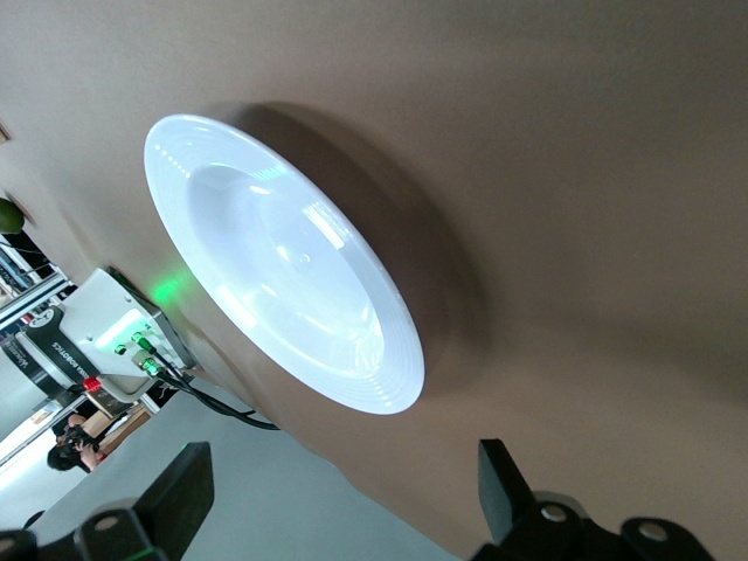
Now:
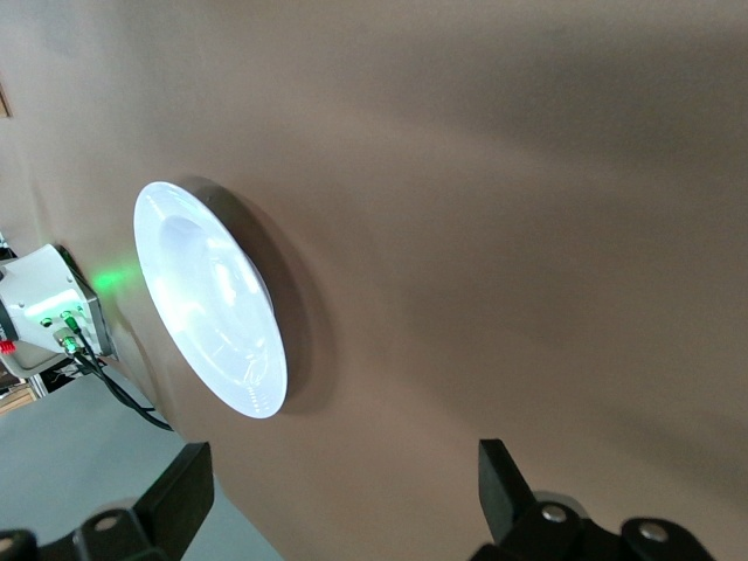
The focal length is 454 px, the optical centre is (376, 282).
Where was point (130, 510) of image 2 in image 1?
on the gripper
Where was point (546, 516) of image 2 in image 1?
on the gripper
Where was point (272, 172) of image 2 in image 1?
[320, 31]
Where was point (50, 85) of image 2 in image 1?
[19, 74]
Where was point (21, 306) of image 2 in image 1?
[90, 340]
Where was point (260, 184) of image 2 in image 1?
[303, 66]
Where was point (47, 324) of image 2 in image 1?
[121, 351]
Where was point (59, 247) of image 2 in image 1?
[108, 268]
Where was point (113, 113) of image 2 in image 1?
[88, 70]
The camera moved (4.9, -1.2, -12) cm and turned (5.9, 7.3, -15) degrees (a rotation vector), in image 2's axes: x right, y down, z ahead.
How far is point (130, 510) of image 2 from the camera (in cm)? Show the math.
Match in image 1: it moves with the camera, so can't triangulate
Depth ≈ 11.2 cm
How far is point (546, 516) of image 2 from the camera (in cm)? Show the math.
Match in image 1: it moves with the camera, so can't triangulate
Depth ≈ 10.3 cm
